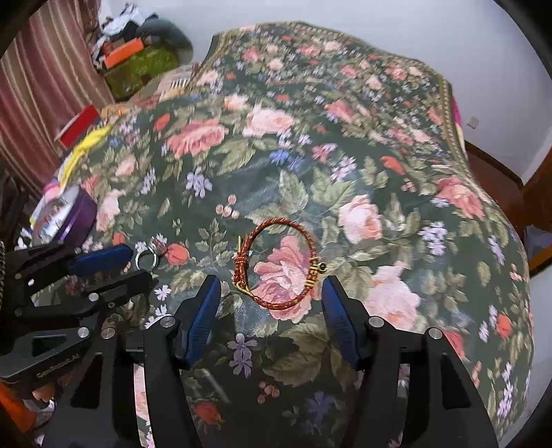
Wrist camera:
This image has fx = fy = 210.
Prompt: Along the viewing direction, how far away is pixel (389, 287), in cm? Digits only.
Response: 11.0

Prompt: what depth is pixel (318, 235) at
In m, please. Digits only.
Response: 0.147

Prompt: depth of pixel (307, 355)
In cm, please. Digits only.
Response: 10.8

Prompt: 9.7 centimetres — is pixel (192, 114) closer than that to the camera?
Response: no

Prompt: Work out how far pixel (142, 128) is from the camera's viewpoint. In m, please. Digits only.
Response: 0.239

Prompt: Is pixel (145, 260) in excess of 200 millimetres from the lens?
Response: no

